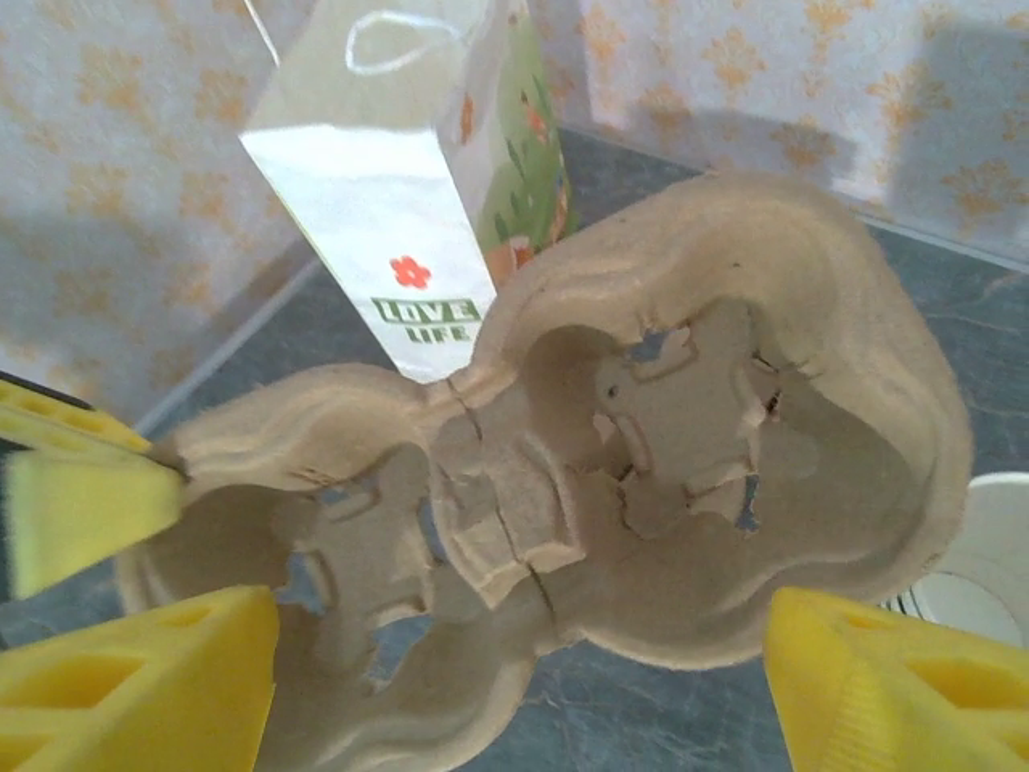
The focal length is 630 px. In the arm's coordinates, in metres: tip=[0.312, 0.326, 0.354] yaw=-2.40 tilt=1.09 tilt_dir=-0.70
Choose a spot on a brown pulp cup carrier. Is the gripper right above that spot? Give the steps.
Brown pulp cup carrier: pixel (701, 414)
Spot straight below the gripper: (659, 769)
Offset right in the image ≈ 0.036 m
Offset up in the image ≈ 0.072 m
Image right, in the arm's axes = (cos(yaw), sin(yaw)) = (cos(-2.40), sin(-2.40)) = (-0.737, -0.675)
Image up, in the arm's axes = (-sin(yaw), cos(yaw)) = (0.675, -0.737)
Move = offset right · image right + offset up · image up = 0.036 · (-0.737, -0.675) + 0.072 · (0.675, -0.737) = (0.022, -0.077) m
New position = tip + move = (0.312, 0.326) + (0.022, -0.077) = (0.334, 0.249) m
Distance to move = √(0.022² + (-0.077)²) = 0.080 m
Lined up (within 0.02 m)? 0.080 ≥ 0.02, so no
